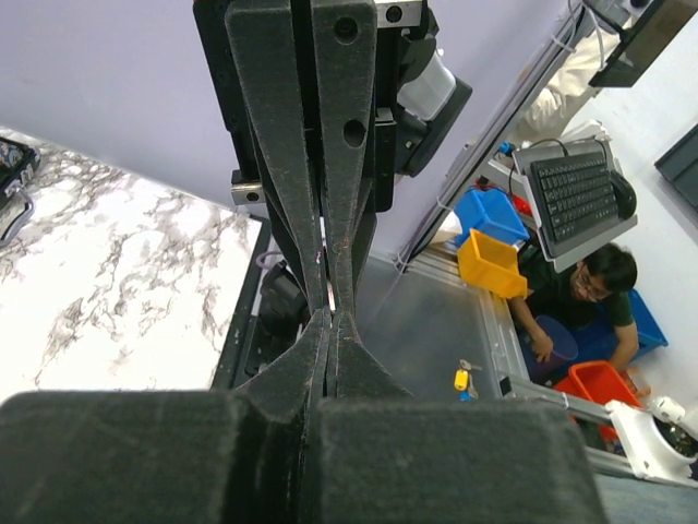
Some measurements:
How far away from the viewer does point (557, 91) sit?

46.7 inches.

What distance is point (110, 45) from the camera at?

27.3 inches.

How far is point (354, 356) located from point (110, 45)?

31.9 inches.

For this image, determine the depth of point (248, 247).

31.7 inches.

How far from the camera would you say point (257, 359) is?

25.7 inches.

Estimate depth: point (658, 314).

86.0 inches.

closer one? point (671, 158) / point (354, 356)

Point (354, 356).

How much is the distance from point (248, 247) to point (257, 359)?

9.5 inches.

